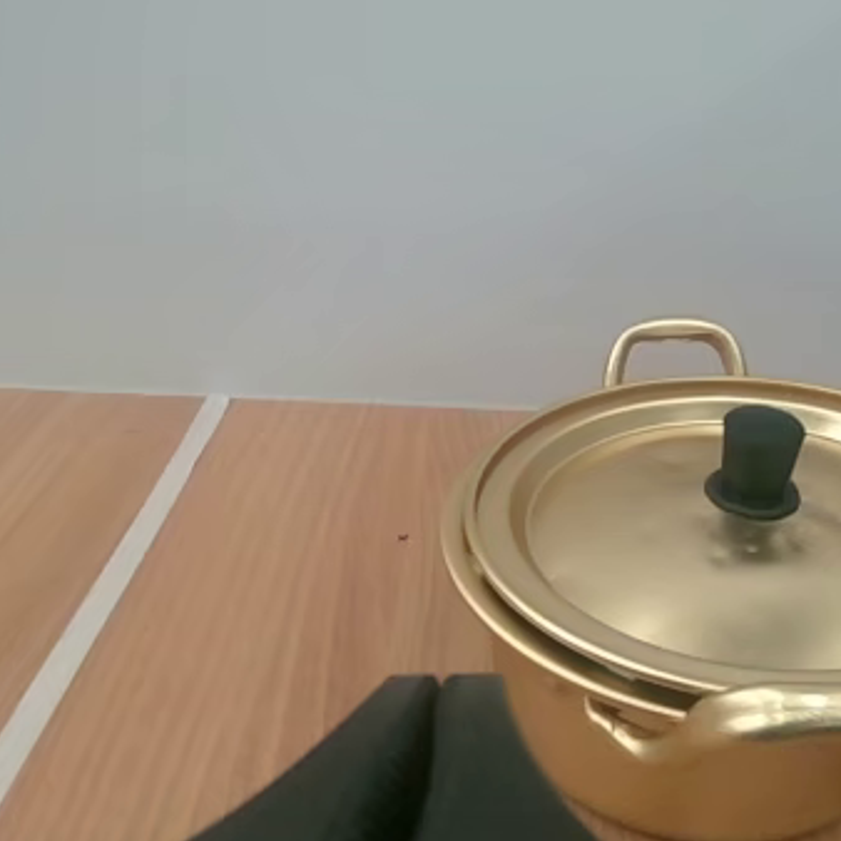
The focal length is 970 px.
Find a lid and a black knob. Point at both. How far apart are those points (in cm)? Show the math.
Lid: at (710, 531), depth ≈ 27.5 cm
Black knob: at (750, 486), depth ≈ 27.8 cm
Gap across the image ≈ 1.7 cm
Depth gap = 27.8 - 27.5 = 0.3 cm
Distance = √(gap across the image² + depth gap²) = √(1.7² + 0.3²) = 1.7 cm
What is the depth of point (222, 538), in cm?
39.4
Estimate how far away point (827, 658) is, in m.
0.239
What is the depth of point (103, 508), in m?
0.407
